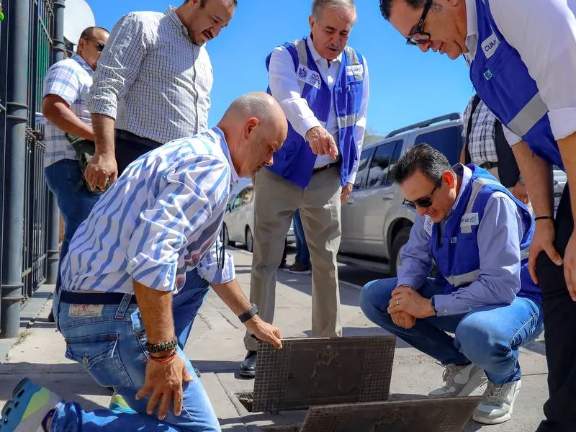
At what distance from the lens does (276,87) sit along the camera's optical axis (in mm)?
3764

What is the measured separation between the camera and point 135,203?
2254mm

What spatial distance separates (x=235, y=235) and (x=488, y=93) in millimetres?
13516

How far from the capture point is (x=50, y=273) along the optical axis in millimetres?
6472

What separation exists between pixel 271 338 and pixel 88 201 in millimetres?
1837

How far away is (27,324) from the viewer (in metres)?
4.52

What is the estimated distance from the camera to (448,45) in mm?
2249

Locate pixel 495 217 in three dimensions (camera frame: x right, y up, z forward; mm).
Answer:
(951, -8, 3043)

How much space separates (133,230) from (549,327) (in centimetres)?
149

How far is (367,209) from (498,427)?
5204mm

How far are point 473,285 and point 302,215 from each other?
4.08 ft

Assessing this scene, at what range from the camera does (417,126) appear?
7639 millimetres

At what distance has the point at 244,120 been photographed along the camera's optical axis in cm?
252

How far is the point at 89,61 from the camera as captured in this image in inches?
175

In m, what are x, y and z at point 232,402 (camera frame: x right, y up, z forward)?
(-0.26, -0.88, 3.19)

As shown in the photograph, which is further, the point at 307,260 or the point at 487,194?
the point at 307,260

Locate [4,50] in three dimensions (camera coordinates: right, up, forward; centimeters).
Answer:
(-160, 94, 398)

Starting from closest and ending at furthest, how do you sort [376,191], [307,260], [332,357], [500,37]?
1. [500,37]
2. [332,357]
3. [376,191]
4. [307,260]

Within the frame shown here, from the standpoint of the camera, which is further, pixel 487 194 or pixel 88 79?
pixel 88 79

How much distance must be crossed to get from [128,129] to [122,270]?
58.4 inches

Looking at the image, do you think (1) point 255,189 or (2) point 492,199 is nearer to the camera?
(2) point 492,199

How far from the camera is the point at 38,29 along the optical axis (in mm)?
5142

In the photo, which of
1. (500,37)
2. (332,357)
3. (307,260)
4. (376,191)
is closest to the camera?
(500,37)
